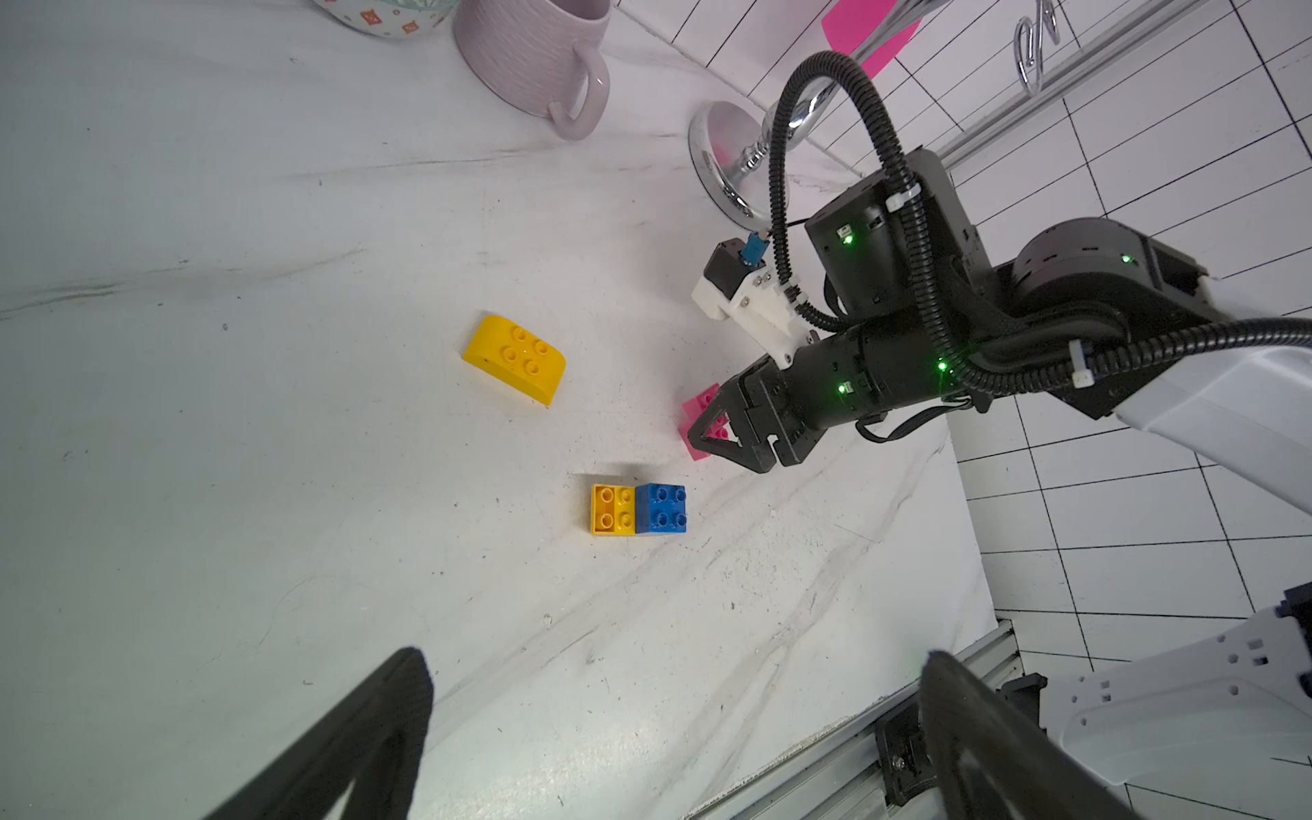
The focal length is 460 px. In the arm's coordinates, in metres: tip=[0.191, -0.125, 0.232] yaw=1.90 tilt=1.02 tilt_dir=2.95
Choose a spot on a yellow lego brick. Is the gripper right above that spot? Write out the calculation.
Yellow lego brick: at (503, 351)
Where the gripper would land: (428, 628)
Gap right in the image ≈ 0.011 m
Gap up in the image ≈ 0.154 m
Image right, in the arm's axes = (cos(yaw), sin(yaw)) = (cos(1.90), sin(1.90)) = (-0.323, 0.946)
Image up, in the arm's axes = (-sin(yaw), cos(yaw)) = (-0.946, -0.323)
Move = gap right · image right + gap up · image up = 0.011 · (-0.323, 0.946) + 0.154 · (-0.946, -0.323) = (-0.149, -0.039) m
Goal = tip + move = (0.191, -0.125) + (-0.149, -0.039) = (0.042, -0.164) m
Length of the move = √((-0.149)² + (-0.039)²) = 0.154 m
Lined up (within 0.02 m)? 0.154 ≥ 0.02, so no
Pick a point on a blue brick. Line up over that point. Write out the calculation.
Blue brick: at (663, 499)
Where the gripper would land: (428, 628)
Gap right in the image ≈ 0.127 m
Gap up in the image ≈ 0.075 m
Image right, in the arm's axes = (cos(yaw), sin(yaw)) = (cos(1.90), sin(1.90)) = (-0.323, 0.946)
Image up, in the arm's axes = (-sin(yaw), cos(yaw)) = (-0.946, -0.323)
Move = gap right · image right + gap up · image up = 0.127 · (-0.323, 0.946) + 0.075 · (-0.946, -0.323) = (-0.112, 0.096) m
Goal = tip + move = (0.191, -0.125) + (-0.112, 0.096) = (0.079, -0.029) m
Length of the move = √((-0.112)² + 0.096²) = 0.148 m
Lined up already (within 0.02 m)? 0.148 ≥ 0.02, so no
